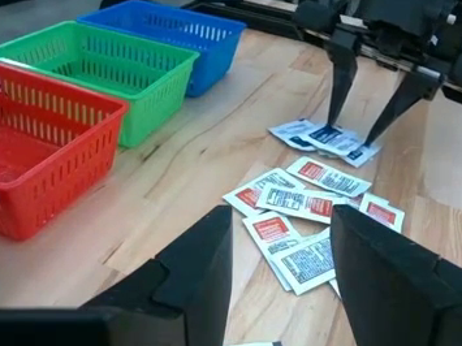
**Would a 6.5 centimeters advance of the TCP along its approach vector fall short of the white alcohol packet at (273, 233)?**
Yes

